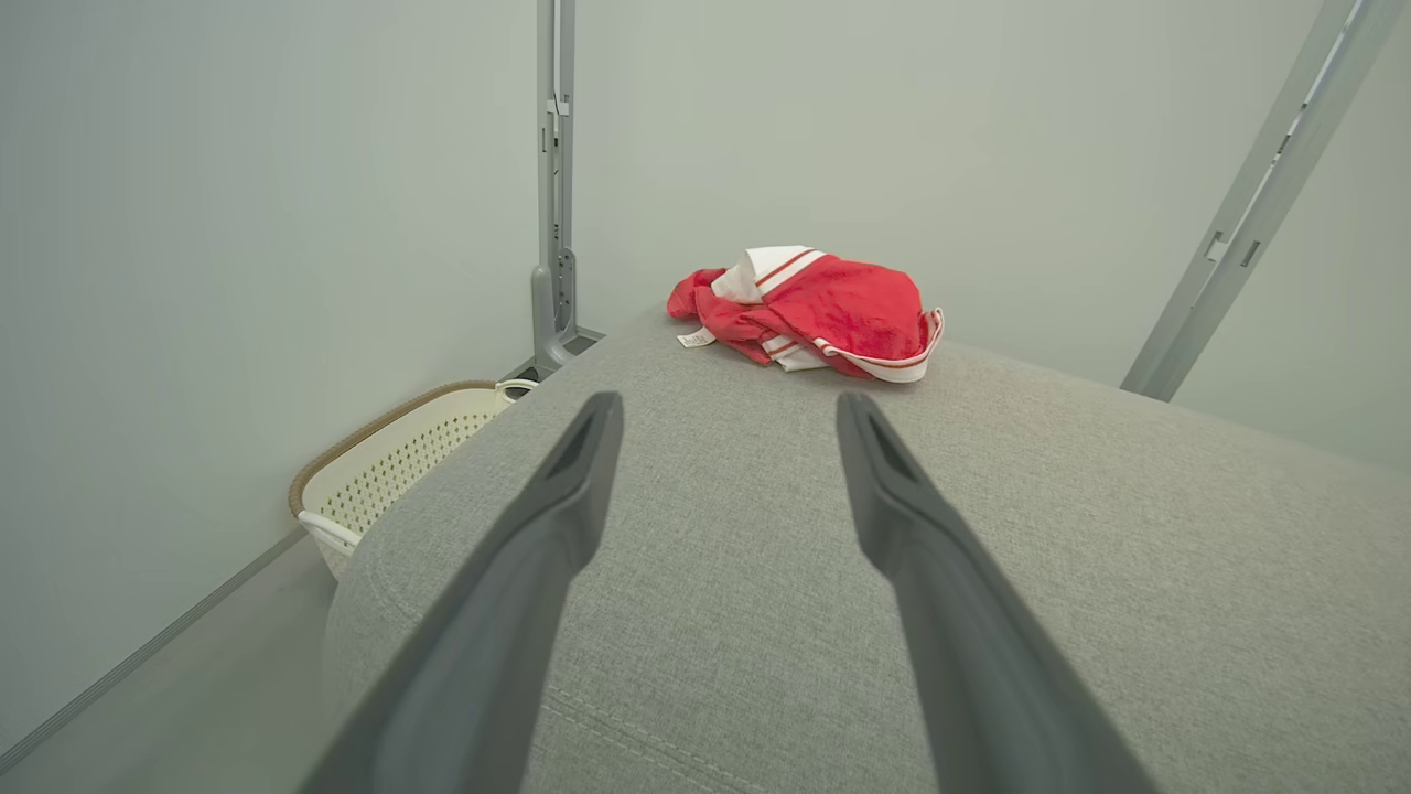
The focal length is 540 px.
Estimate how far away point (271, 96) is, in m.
0.440
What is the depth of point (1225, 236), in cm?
67.6
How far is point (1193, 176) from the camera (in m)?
0.660
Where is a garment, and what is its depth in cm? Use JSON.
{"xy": [810, 310], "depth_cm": 44.7}
